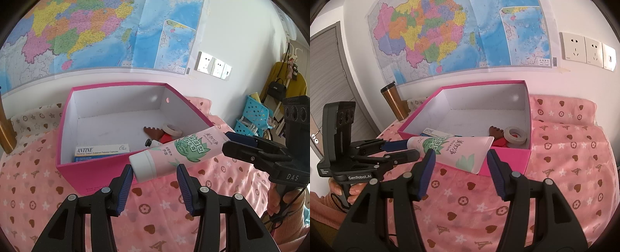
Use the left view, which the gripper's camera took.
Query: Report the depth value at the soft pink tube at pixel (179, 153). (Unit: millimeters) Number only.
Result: 128
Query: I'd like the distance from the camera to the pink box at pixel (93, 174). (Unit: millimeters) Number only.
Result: 138
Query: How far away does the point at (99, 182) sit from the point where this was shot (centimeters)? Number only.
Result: 15.8
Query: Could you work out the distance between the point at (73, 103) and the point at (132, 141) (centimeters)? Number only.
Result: 19.0
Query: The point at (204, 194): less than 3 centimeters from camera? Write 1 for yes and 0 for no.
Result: 0
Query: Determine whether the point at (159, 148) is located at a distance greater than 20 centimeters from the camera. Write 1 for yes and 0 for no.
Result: 0
